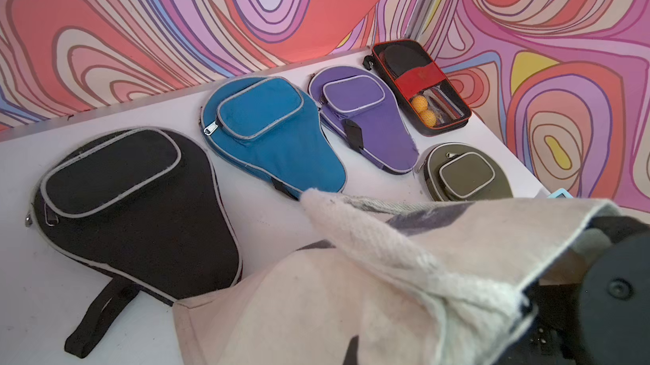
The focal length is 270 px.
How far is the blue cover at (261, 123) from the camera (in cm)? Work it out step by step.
Real size ≈ 27.5 cm
Edge pixels: (213, 92), (345, 177)
Apparent size = sqrt((345 - 213)^2 + (177 - 92)^2) = 157 px
Depth = focal length * real size / apparent size = 270 * 27.5 / 157 = 47.3 cm
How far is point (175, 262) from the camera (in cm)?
33.1
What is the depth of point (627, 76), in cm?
51.6
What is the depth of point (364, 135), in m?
0.545
